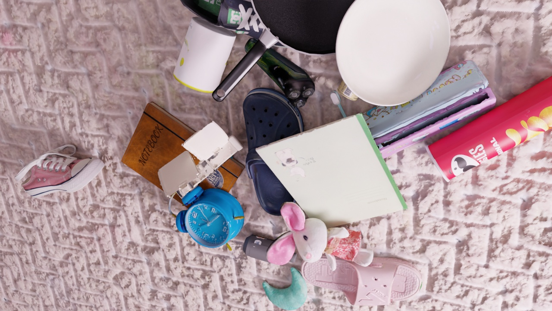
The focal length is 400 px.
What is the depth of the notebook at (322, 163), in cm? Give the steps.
Opposite edges: (256, 149), (406, 208)
Real span across the view ≈ 28.1 cm
Span in the image = sqrt((406 - 256)^2 + (208 - 149)^2) = 161 px
Depth = focal length * real span / span in the image = 400 * 28.1 / 161 = 69.8 cm
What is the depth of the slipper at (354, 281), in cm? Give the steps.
Opposite edges: (303, 277), (421, 276)
Real span across the view ≈ 23.4 cm
Span in the image = sqrt((421 - 303)^2 + (277 - 276)^2) = 118 px
Depth = focal length * real span / span in the image = 400 * 23.4 / 118 = 79.3 cm
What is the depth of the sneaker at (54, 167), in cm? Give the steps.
Opposite edges: (33, 196), (92, 157)
Real span across the view ≈ 15.4 cm
Span in the image = sqrt((92 - 33)^2 + (196 - 157)^2) = 71 px
Depth = focal length * real span / span in the image = 400 * 15.4 / 71 = 86.8 cm
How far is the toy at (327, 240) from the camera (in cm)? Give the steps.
Opposite edges: (280, 236), (370, 264)
Real span across the view ≈ 17.8 cm
Span in the image = sqrt((370 - 280)^2 + (264 - 236)^2) = 94 px
Depth = focal length * real span / span in the image = 400 * 17.8 / 94 = 75.7 cm
